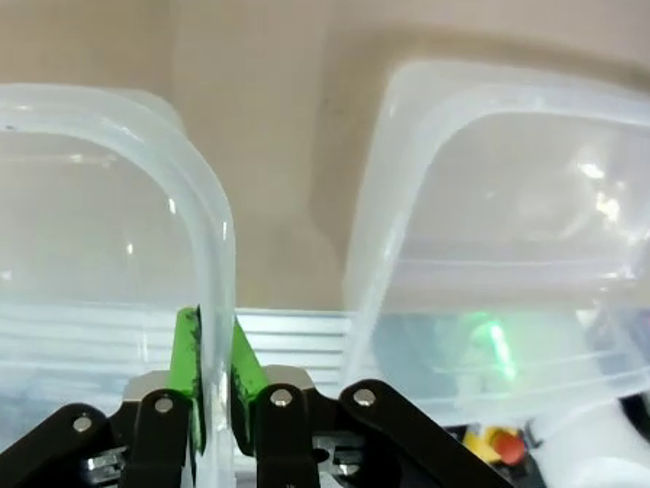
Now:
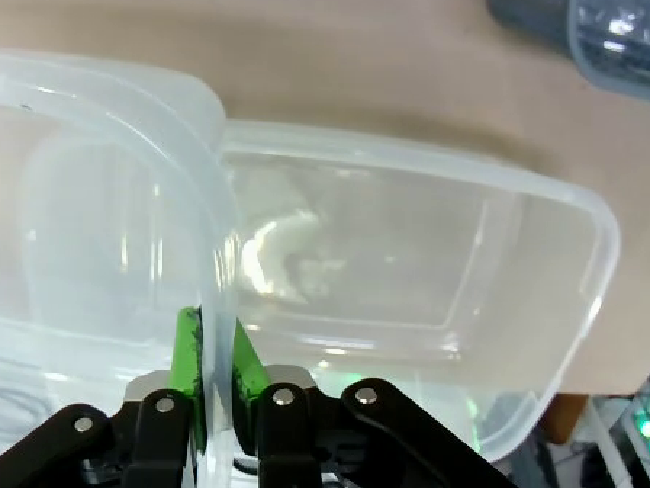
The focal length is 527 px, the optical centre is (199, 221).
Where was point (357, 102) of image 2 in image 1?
[605, 54]
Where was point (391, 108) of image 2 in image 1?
[626, 61]
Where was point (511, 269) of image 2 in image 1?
out of view
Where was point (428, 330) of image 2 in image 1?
[612, 262]
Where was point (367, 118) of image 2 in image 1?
[610, 69]
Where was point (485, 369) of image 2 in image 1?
[640, 292]
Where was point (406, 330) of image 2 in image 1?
[597, 264]
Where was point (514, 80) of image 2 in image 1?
out of view
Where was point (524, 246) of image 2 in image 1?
out of view
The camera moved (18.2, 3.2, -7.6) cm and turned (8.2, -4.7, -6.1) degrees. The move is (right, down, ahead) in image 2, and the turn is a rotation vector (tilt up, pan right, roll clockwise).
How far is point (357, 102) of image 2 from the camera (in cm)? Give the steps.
Same point in image 1: (605, 54)
Lens distortion: too large to triangulate
Depth ≈ 31.0 cm
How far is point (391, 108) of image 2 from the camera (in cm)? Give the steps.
Same point in image 1: (626, 61)
Lens distortion: too large to triangulate
Depth ≈ 30.9 cm
